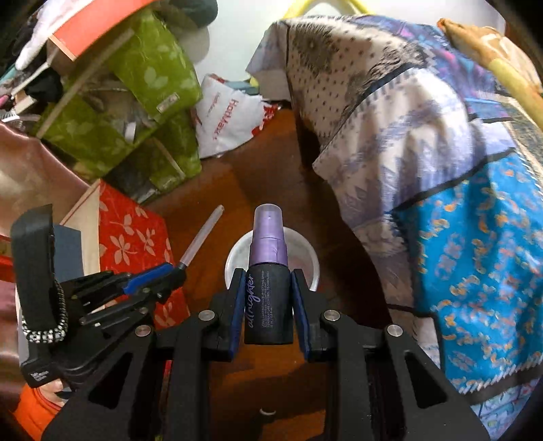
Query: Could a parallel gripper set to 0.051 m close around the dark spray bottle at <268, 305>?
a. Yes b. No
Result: a
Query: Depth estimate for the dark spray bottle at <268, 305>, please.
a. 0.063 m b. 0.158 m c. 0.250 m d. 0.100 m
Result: d
